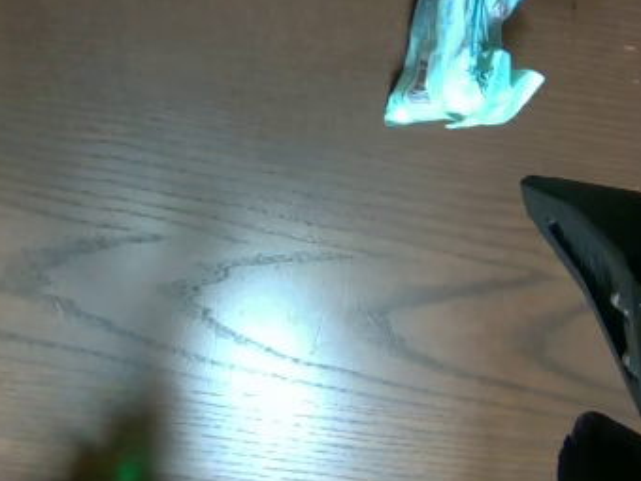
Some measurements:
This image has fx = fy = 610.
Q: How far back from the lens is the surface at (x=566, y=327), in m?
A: Around 0.377 m
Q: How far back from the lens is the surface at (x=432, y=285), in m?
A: Around 0.360 m
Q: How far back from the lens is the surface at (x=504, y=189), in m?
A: Around 0.343 m
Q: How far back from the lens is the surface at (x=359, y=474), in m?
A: Around 0.405 m
